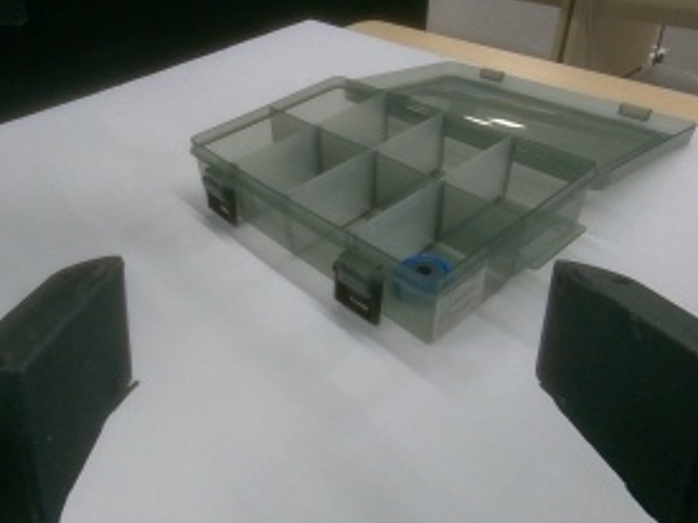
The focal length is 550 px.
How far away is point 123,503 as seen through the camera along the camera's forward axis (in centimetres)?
19.7

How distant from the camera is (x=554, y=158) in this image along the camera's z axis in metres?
0.309

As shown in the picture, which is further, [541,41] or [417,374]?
[541,41]

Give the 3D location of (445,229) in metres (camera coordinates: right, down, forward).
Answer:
(0.050, -0.017, 0.303)

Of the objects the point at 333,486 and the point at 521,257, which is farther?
the point at 521,257

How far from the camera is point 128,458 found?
0.694 ft

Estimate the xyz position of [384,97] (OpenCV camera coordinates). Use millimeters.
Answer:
(23, -110, 372)

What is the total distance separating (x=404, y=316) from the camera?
25.3cm

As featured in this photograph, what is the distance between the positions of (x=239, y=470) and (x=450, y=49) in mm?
512

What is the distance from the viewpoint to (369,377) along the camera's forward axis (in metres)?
0.243

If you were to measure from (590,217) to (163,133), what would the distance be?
0.315 metres

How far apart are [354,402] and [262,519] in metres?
0.060

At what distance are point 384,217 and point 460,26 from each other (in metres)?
2.292

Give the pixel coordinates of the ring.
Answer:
[422, 270]

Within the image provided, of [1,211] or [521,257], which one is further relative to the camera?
[1,211]

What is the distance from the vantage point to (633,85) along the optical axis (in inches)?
19.84

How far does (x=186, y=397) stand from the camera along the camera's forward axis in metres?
0.234

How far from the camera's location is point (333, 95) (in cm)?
39.9
